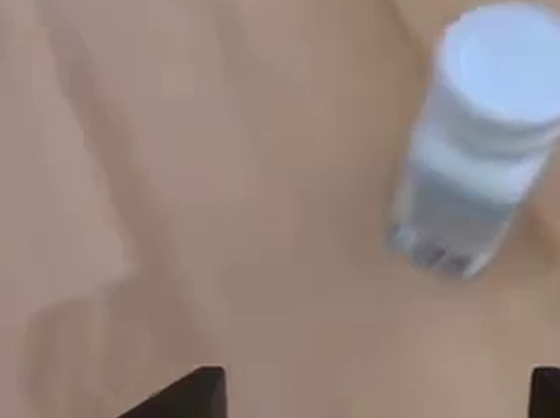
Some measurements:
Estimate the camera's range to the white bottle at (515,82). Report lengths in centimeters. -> 16.9 cm
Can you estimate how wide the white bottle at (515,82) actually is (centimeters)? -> 3.6 cm
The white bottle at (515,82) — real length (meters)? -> 0.090 m
